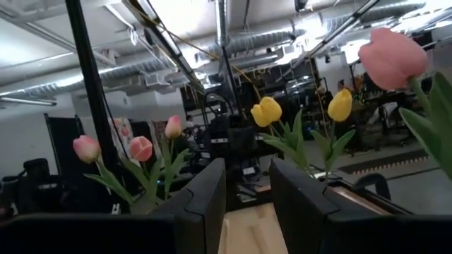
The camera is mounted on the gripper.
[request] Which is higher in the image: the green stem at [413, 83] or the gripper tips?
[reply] the green stem at [413, 83]
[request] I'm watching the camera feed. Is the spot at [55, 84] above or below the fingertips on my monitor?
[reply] above
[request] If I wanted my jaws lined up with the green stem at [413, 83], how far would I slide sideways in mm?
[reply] right: 121
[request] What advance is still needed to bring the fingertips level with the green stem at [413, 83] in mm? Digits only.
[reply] 67
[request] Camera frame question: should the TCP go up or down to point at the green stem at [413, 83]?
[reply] up
